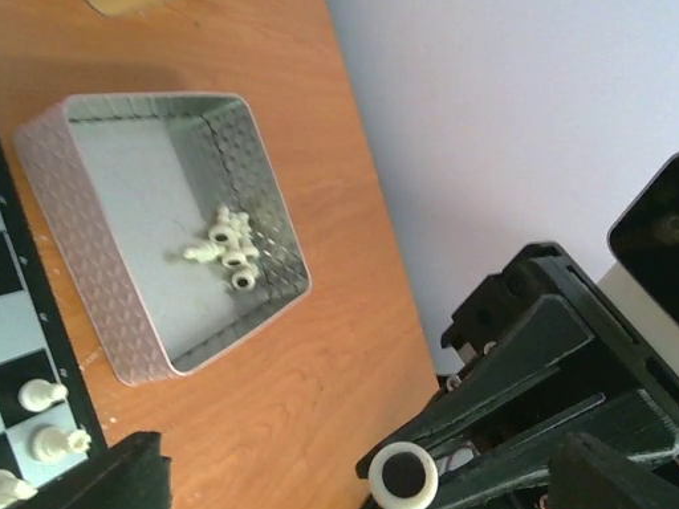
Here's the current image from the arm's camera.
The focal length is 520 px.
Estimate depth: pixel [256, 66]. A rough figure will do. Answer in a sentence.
The camera is 541 mm from pixel [256, 66].
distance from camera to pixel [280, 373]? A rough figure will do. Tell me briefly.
Depth: 459 mm.
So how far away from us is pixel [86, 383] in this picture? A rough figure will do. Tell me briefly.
Roughly 304 mm.
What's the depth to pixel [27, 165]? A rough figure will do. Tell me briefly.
301 mm or so.
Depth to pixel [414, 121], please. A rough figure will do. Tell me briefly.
Roughly 768 mm from the viewpoint.
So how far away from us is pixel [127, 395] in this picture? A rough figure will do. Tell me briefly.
About 327 mm.
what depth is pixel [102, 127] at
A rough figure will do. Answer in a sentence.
It's 357 mm away.
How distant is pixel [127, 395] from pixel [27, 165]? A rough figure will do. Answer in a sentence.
My estimate is 150 mm.
